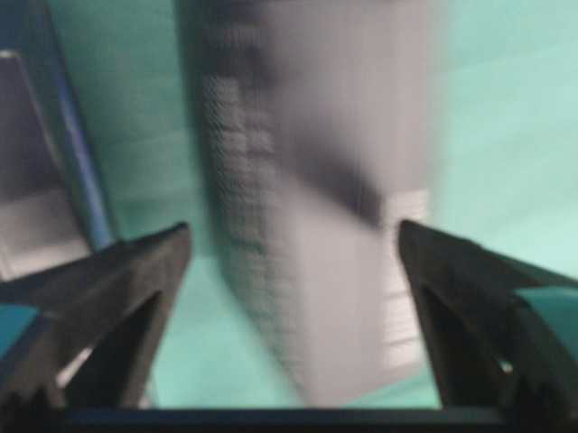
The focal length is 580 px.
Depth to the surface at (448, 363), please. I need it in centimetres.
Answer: 12.8 centimetres.
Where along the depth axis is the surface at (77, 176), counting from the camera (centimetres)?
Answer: 14.9 centimetres.
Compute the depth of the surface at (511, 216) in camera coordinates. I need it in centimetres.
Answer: 31.6 centimetres.
